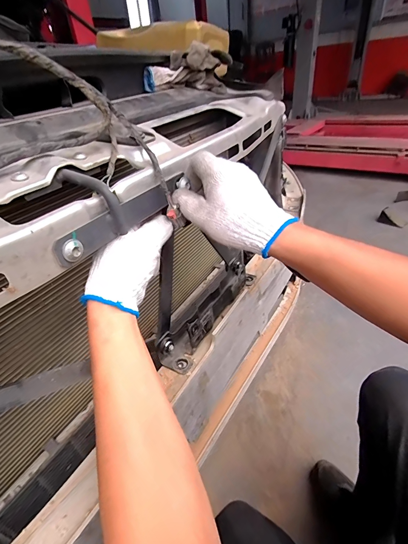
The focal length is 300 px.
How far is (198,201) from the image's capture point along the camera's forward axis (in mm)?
311

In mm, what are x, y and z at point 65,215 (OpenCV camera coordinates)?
(-111, -45, 239)

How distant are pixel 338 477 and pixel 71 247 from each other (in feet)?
2.891

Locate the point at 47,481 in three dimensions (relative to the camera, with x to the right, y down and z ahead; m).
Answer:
(-0.204, 0.272, 0.388)

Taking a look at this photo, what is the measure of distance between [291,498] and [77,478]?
0.722 metres

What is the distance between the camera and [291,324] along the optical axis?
4.154 feet

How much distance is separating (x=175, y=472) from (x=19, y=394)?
13.9 centimetres

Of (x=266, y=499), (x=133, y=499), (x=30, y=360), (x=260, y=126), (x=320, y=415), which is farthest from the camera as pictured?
(x=320, y=415)

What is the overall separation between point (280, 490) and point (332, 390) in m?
0.372

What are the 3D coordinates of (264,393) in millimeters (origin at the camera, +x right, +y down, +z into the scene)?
(209, 417, 1027)

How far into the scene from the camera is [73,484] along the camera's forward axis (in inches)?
10.98

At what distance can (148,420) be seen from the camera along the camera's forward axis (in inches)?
9.64

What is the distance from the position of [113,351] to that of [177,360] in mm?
133

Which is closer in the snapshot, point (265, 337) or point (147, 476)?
point (147, 476)

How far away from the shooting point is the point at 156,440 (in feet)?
0.788

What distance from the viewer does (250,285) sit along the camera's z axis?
48.9 centimetres

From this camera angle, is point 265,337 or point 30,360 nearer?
point 30,360

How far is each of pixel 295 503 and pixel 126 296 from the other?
813mm

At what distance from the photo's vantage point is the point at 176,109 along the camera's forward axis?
497 mm

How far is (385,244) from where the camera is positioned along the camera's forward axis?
1838 millimetres

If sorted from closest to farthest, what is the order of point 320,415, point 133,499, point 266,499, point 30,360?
point 133,499 < point 30,360 < point 266,499 < point 320,415

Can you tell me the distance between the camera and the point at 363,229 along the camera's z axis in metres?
1.893

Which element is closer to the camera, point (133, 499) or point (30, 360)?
point (133, 499)
